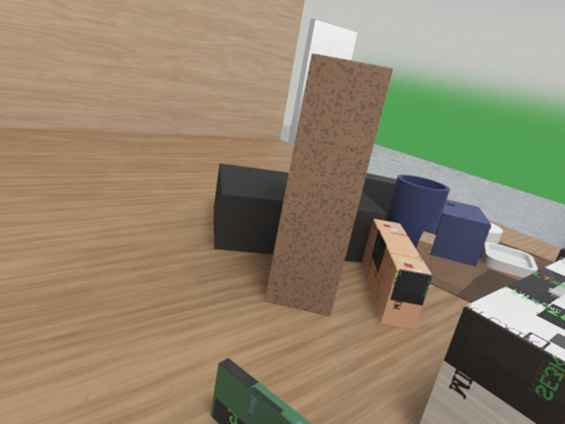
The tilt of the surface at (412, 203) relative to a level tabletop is 90 deg.
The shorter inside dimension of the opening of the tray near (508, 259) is 5.2 cm.
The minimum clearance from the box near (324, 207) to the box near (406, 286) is 3.8 cm.
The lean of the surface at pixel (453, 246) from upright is 0 deg.
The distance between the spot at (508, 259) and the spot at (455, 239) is 10.0 cm.
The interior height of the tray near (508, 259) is 0.8 cm.
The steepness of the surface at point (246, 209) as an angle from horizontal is 90 deg.
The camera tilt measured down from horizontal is 19 deg.
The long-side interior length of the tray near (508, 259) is 6.1 cm.
